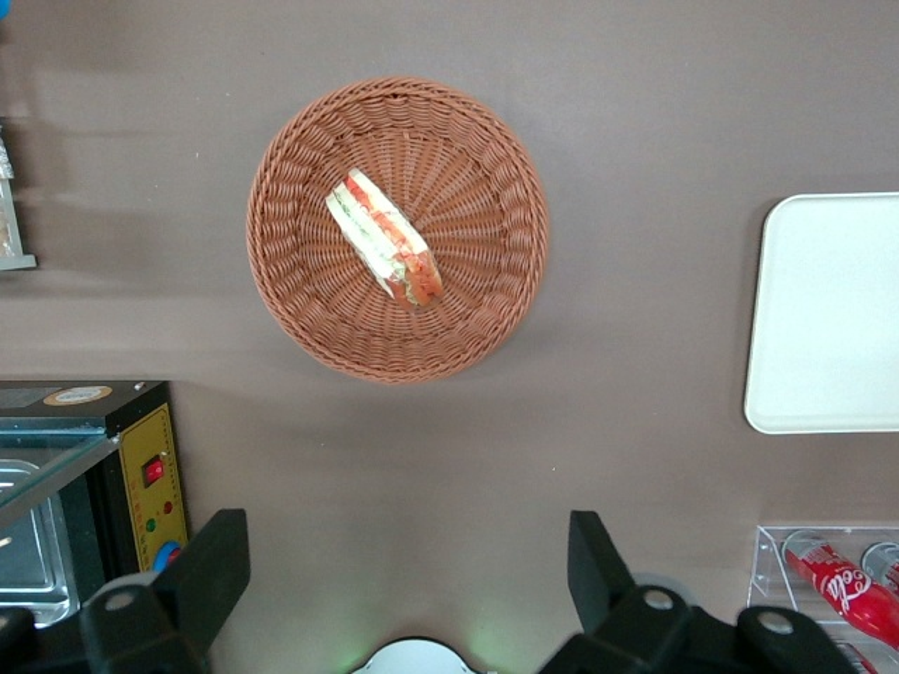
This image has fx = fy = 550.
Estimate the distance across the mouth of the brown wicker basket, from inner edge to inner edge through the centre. 27.3 centimeters.
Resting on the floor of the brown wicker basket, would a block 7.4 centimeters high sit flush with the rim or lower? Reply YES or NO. NO.
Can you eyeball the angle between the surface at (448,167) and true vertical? 88°.
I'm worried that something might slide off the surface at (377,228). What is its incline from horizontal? 48°.
